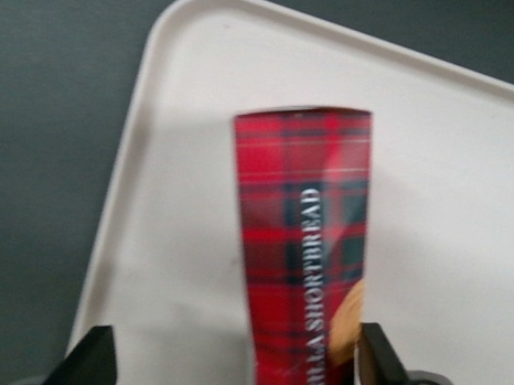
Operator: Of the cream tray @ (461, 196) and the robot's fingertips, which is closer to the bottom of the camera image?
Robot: the robot's fingertips
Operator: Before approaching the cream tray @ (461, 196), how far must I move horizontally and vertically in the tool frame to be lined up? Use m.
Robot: right: 0.121 metres, up: 0.037 metres
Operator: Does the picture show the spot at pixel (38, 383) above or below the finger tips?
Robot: below
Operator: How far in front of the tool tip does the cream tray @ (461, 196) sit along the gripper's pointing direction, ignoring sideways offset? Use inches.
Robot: 3.1 inches
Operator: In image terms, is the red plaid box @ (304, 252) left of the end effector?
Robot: nope
